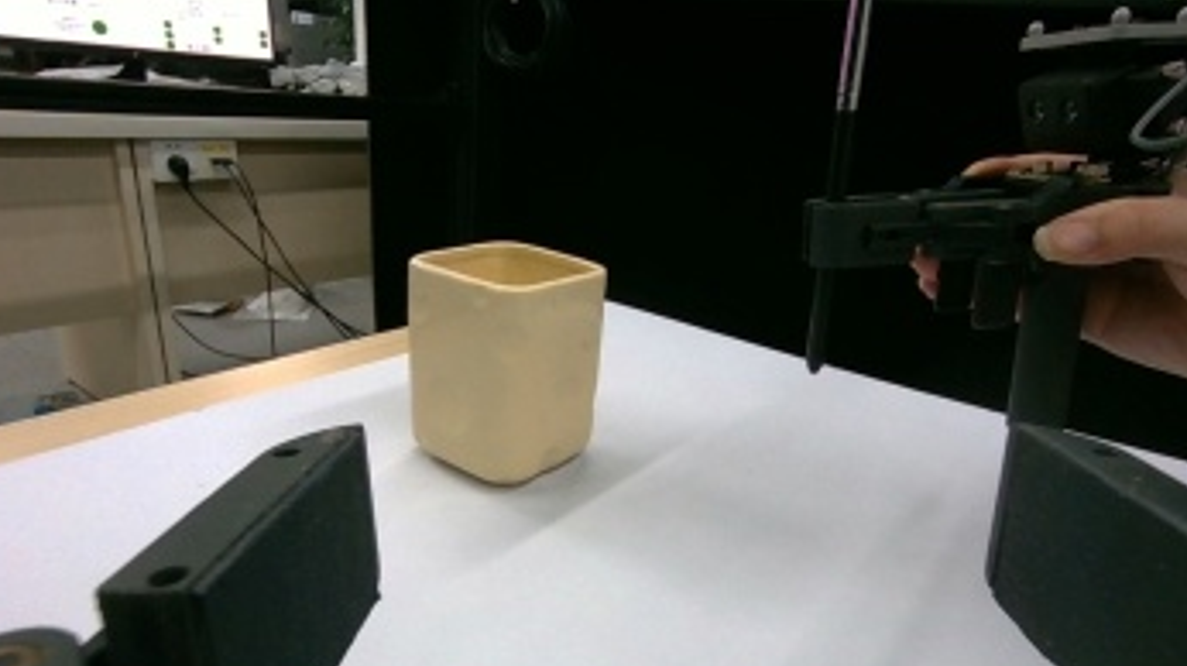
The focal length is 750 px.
Comparing how far the cup and the pen are from the camera, the farther is the cup.
In reality, the cup is 9.9cm wide.
